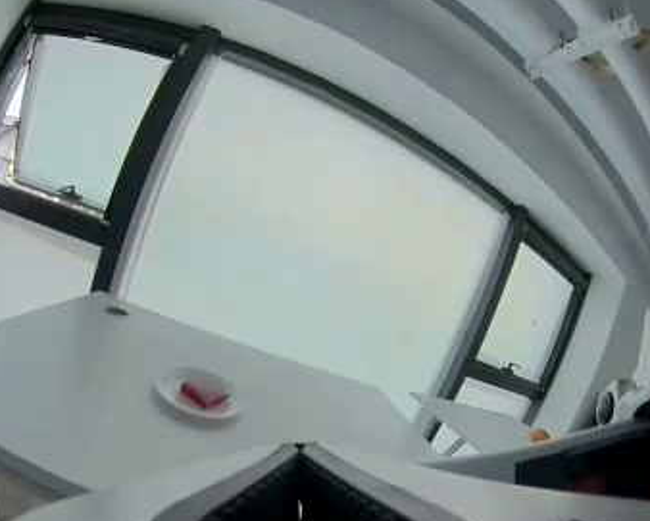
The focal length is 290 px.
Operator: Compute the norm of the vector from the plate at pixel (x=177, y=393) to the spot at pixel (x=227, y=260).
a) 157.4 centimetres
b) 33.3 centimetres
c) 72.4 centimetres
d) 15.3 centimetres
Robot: c)
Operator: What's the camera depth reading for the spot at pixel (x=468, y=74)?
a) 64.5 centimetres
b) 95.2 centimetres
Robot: b)
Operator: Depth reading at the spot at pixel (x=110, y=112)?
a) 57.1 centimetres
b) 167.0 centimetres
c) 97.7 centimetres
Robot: c)
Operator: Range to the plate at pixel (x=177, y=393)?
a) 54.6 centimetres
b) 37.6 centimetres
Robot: b)
